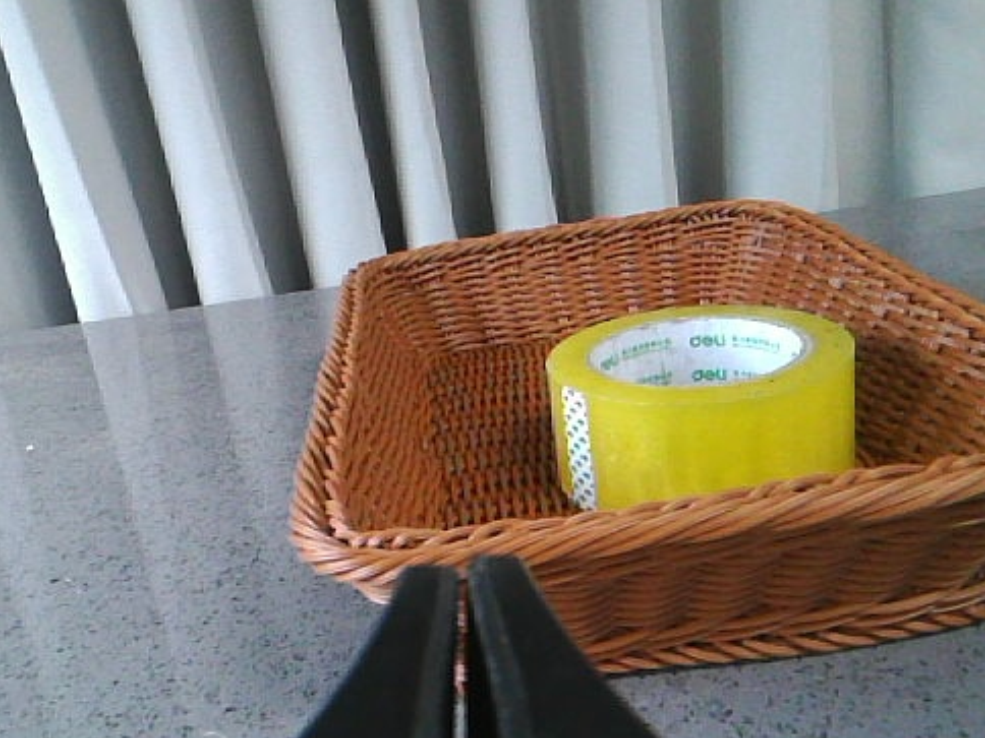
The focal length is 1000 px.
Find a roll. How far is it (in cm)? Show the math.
Pixel: (676, 399)
Edges: (554, 423), (853, 373)
Size in pixels = sqrt((853 - 554)^2 + (423 - 373)^2) = 303 px
True size: about 10.4 cm
Distance from the camera = focal length * true size / size in pixels = 1000 * 10.4 / 303 = 34.3 cm
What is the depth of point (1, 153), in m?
0.752
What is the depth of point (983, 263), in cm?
61.6
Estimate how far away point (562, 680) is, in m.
0.083
